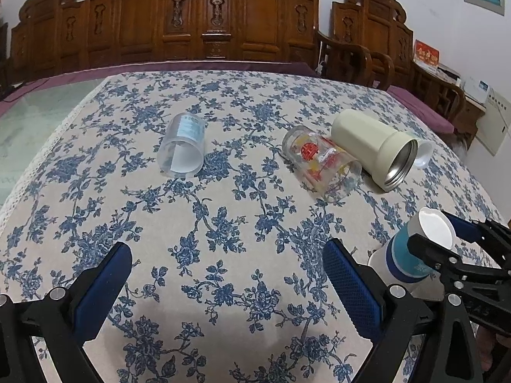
Work out how far the small white plastic cup at pixel 182,152 is from the camera's viewpoint. -> 29.7 centimetres
How big is the small white plastic cup at pixel 182,152 along its longest side? -> 9.2 centimetres
need width of the small white plastic cup at pixel 182,152 -> 5.4 centimetres
